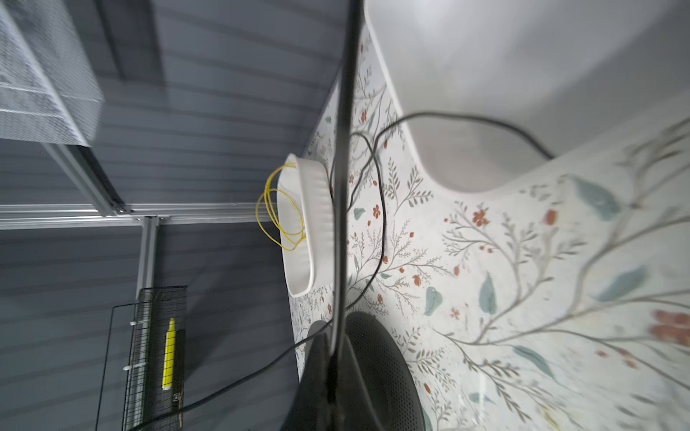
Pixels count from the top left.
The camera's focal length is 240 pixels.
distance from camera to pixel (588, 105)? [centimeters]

14.0 centimeters

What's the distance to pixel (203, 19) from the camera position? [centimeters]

34.3 centimeters

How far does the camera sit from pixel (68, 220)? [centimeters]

63.2 centimeters

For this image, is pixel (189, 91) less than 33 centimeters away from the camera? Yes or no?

no

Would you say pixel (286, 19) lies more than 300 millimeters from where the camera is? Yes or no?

yes

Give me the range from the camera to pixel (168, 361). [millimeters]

487 millimeters

